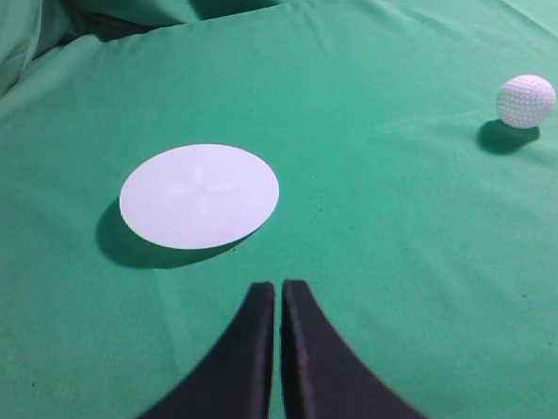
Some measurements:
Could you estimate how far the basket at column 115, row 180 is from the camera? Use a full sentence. I can't tell, because I don't see any basket.
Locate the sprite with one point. I can't see the sprite here.
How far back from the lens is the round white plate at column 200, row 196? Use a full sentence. The photo places the round white plate at column 200, row 196 at a depth of 34.9 cm.
